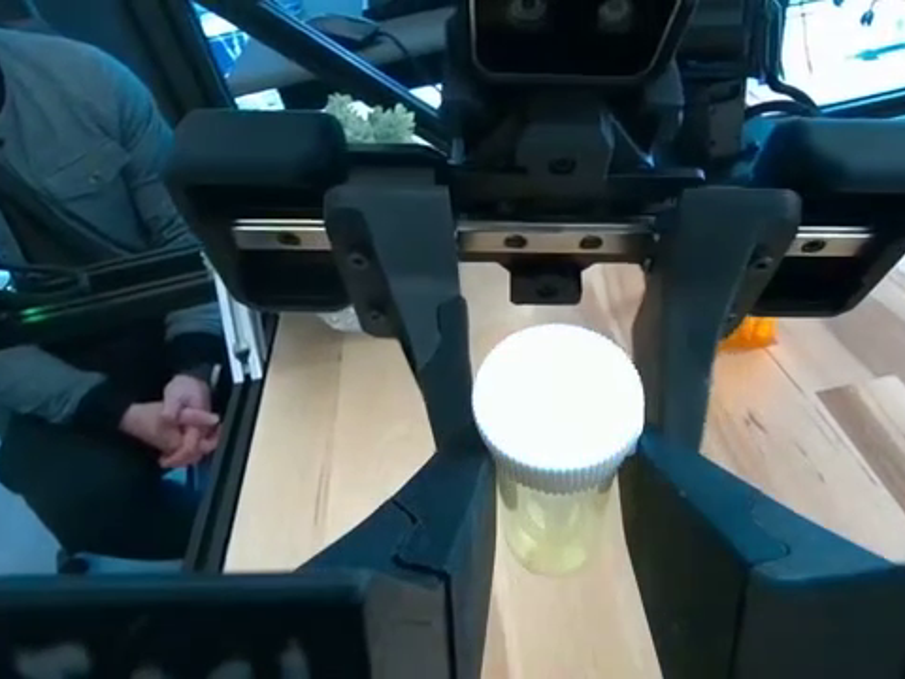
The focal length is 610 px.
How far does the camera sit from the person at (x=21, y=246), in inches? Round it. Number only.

31

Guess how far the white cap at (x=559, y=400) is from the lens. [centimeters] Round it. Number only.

9

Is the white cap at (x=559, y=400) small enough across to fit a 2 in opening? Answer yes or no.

Yes.

